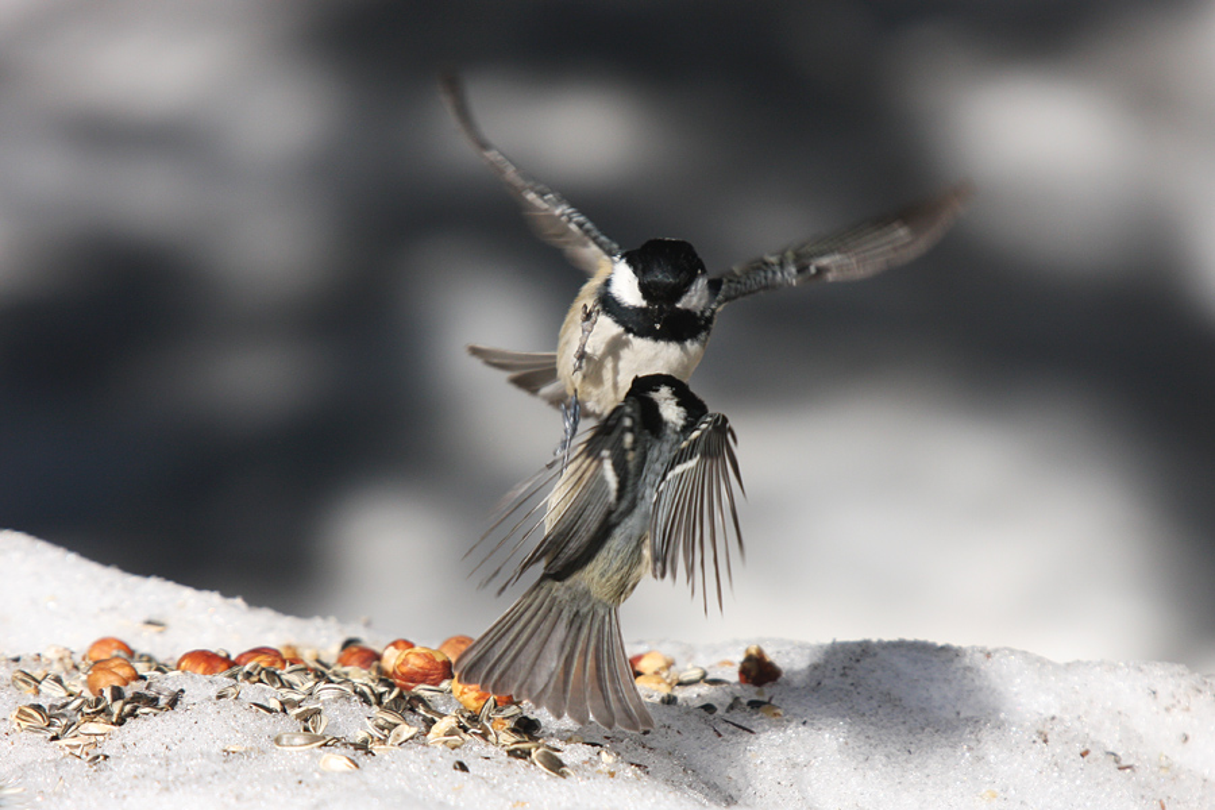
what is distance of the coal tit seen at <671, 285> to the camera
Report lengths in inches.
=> 13.2 inches
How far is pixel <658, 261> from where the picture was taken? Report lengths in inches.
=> 13.3 inches
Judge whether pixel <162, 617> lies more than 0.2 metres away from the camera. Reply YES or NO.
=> YES
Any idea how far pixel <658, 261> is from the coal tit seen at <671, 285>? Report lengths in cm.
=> 0.7 centimetres
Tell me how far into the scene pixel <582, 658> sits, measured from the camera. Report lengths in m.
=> 0.315 metres
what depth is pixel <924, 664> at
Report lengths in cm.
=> 39.0 centimetres
